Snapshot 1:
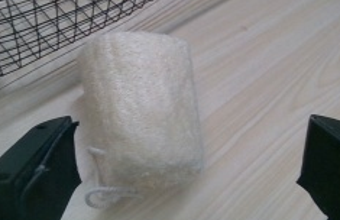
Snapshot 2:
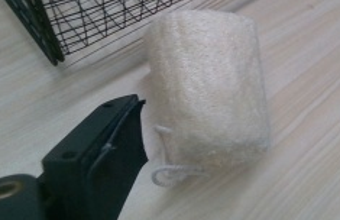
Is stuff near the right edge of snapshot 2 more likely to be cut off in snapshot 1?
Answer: no
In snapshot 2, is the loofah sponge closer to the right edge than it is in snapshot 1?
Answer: yes
